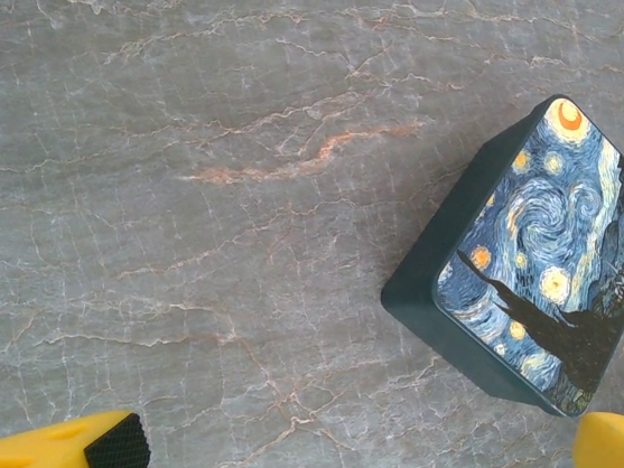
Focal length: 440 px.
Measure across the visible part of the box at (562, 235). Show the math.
True size ≈ 18.4 cm
Opposite edges: (465, 375), (621, 153)
Size in the image = √((621 − 465)² + (375 − 153)²) = 271 px
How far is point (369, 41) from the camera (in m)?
0.329
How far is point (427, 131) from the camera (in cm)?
33.6
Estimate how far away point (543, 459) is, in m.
0.336
